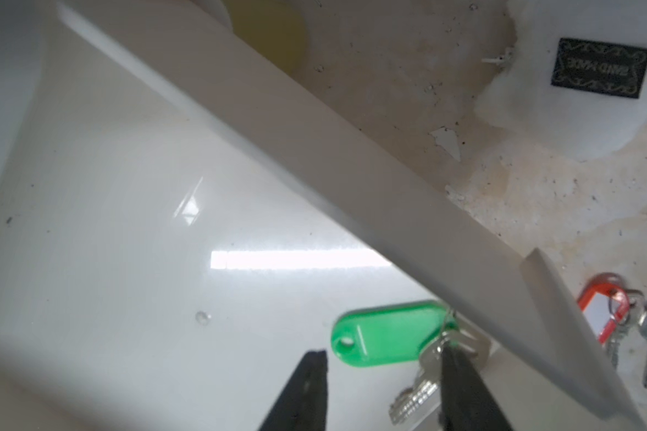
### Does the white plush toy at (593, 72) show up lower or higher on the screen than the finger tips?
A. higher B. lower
A.

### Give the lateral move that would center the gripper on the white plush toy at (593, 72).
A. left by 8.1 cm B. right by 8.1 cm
B.

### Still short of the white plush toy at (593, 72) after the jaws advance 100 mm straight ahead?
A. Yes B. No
B.

